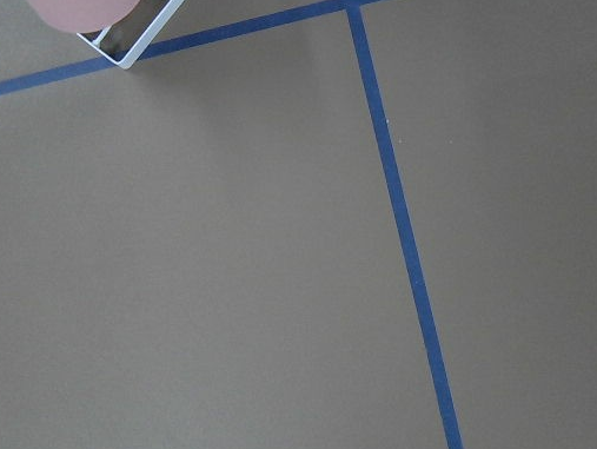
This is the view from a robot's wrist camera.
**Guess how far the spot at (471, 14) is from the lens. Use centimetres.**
38.0

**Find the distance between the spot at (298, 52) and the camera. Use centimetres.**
39.0

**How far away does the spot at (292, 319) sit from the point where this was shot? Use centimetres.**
39.3

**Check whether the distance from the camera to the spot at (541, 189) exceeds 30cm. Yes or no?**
Yes

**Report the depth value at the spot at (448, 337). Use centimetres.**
38.5

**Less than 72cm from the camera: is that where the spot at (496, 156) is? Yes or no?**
Yes

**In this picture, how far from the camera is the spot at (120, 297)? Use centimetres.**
40.2

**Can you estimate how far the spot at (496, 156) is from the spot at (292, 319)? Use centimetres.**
18.4

